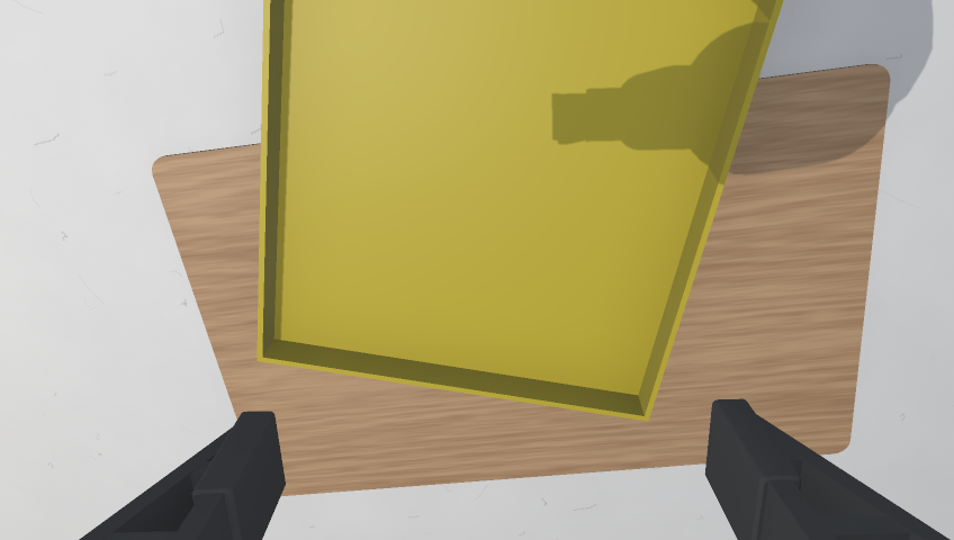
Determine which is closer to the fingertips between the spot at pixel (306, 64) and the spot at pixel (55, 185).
the spot at pixel (306, 64)
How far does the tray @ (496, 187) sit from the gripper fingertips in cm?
25.3 cm
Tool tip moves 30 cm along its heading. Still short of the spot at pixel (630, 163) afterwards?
no
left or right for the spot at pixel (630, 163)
right
